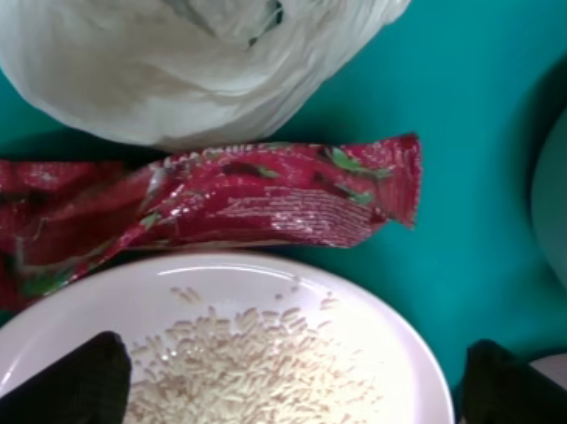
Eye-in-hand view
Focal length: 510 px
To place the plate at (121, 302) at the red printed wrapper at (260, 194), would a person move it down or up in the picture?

Up.

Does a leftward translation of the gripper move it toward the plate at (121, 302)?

Yes.

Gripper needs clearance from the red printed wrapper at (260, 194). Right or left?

Right.

